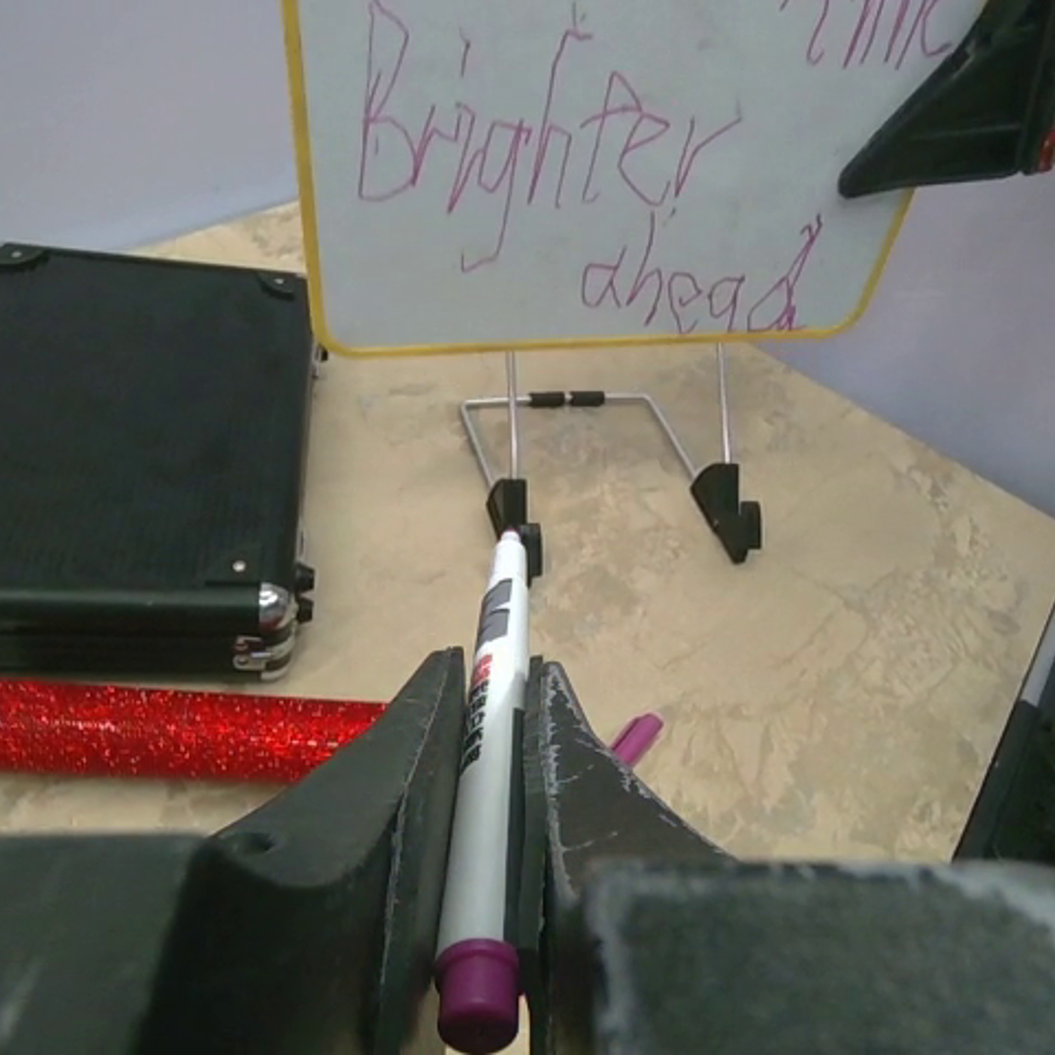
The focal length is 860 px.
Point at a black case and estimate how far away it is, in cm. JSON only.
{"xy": [69, 500], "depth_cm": 40.7}
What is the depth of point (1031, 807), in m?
0.461
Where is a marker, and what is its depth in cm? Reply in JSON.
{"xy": [478, 965], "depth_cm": 8.9}
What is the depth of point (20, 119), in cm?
58.1
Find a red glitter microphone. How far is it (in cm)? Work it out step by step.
Pixel: (29, 726)
Endpoints: (171, 776), (176, 691)
Size in pixels = sqrt((176 - 171)^2 + (776 - 691)^2) = 85 px
Actual size ≈ 3.6 cm
Distance from the camera = focal length * actual size / size in pixels = 860 * 3.6 / 85 = 36.4 cm
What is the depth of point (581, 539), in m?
0.547
